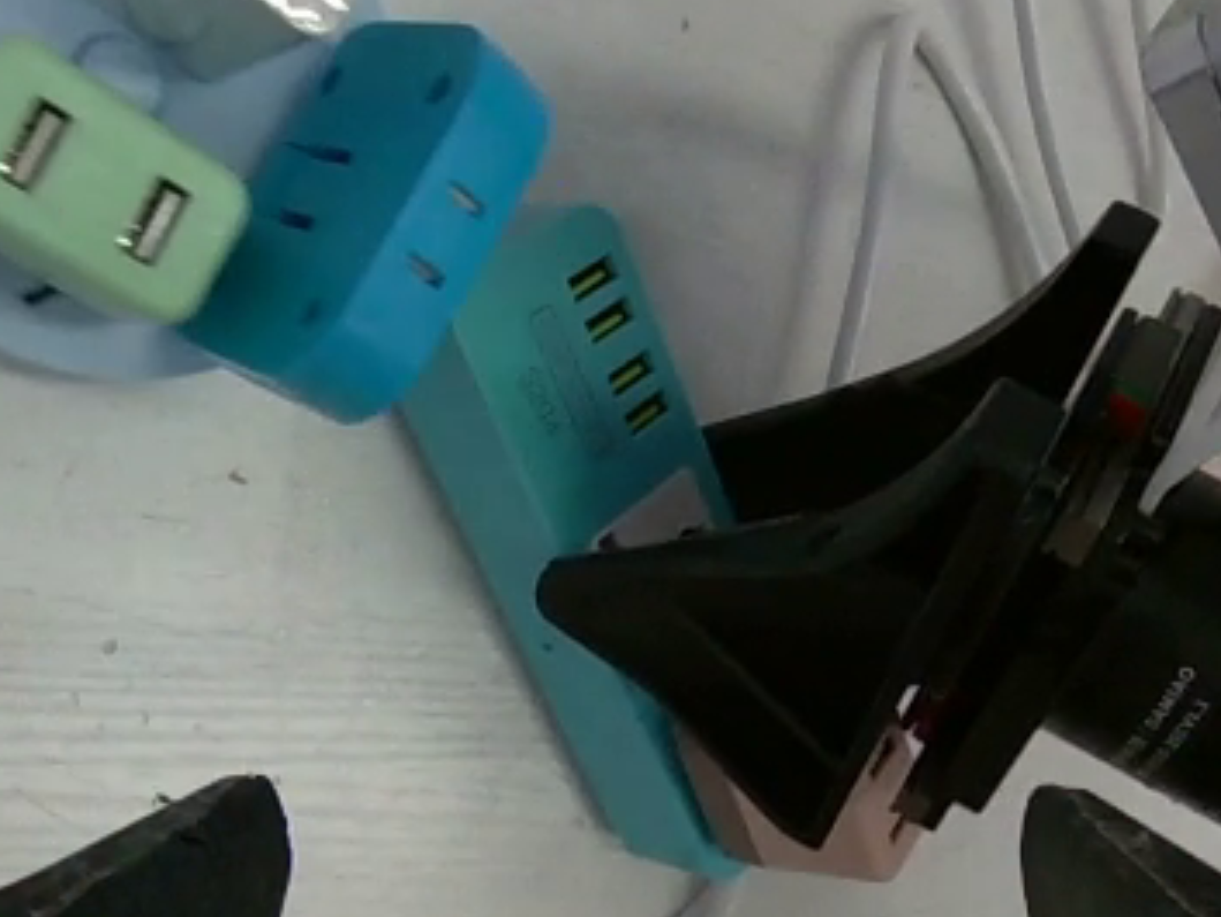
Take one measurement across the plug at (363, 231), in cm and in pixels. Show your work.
Actual size ~ 6.4 cm
Opposite edges: (274, 390), (477, 31)
Size in the image = sqrt((477 - 274)**2 + (390 - 31)**2) = 412 px
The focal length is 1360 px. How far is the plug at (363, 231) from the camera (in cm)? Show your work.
Depth = focal length * actual size / size in the image = 1360 * 6.4 / 412 = 21.1 cm
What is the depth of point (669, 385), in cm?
29.9
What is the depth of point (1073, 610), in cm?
22.2
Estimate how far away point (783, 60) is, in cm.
33.1
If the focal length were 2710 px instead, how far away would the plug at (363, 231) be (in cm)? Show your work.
Depth = focal length * actual size / size in the image = 2710 * 6.4 / 412 = 42.1 cm
